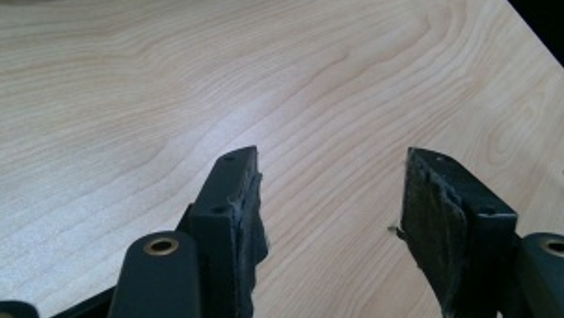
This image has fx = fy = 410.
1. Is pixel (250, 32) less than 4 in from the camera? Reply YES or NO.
NO
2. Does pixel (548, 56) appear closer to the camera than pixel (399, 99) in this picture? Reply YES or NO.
NO
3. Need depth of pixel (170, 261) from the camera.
2.7 in
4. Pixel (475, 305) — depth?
3.1 in
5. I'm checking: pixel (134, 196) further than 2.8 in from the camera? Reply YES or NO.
YES
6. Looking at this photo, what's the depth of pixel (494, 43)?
16.4 in
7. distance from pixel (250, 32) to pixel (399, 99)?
4.6 in
